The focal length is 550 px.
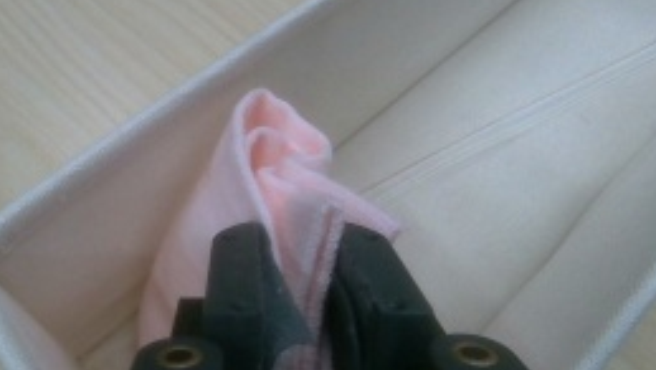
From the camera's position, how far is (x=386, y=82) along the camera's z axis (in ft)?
0.73

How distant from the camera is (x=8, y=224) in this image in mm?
102

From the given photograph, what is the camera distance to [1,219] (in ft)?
0.33

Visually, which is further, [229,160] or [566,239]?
[566,239]

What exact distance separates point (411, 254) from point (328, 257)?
5.10 inches

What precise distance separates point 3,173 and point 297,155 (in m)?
0.15

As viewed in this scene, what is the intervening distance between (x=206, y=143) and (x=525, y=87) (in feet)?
0.57

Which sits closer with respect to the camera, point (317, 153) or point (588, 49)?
point (317, 153)

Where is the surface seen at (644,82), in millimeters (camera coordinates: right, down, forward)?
(140, -45, 274)

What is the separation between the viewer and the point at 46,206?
109 millimetres

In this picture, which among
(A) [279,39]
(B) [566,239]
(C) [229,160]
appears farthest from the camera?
(B) [566,239]

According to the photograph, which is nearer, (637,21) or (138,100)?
(138,100)

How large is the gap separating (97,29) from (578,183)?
22.4cm

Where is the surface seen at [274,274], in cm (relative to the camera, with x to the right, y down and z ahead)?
(-0.9, 1.5, 9.1)

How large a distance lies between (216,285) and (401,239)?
0.487 ft

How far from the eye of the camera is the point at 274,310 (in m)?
0.09

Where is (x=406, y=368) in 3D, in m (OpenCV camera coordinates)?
(0.011, 0.025, 0.077)

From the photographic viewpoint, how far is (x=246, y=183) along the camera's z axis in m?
0.11

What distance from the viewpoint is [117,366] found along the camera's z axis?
0.589 ft

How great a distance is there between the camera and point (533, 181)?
0.788ft

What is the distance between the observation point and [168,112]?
0.402ft

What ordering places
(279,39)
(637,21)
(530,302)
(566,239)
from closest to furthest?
(279,39)
(530,302)
(566,239)
(637,21)

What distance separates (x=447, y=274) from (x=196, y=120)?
0.431 feet
